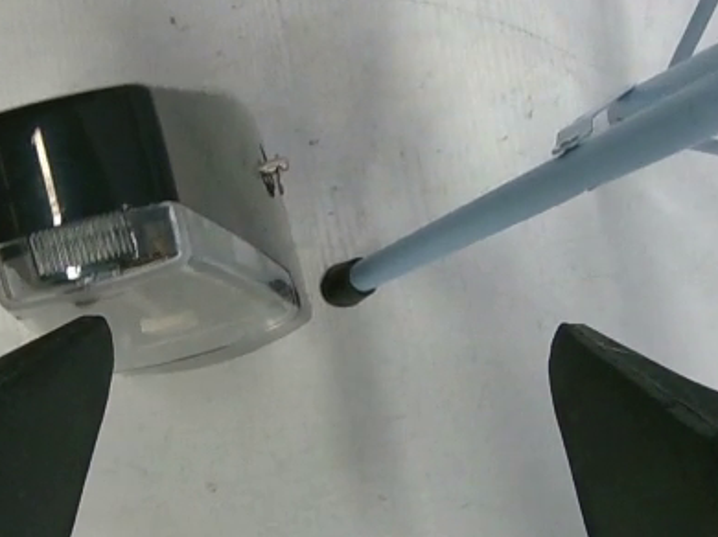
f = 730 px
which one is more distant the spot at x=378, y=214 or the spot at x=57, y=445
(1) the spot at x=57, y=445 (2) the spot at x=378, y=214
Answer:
2
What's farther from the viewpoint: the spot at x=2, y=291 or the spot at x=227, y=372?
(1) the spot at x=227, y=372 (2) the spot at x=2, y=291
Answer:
1
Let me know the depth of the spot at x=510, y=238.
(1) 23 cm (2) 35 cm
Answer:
2
